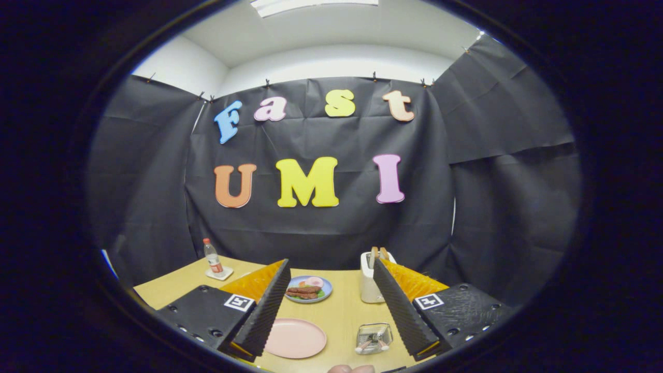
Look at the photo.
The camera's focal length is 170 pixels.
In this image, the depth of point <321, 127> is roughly 38.3 in.
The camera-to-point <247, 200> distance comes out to 36.4 in.
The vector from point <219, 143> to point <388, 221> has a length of 52.5 in.
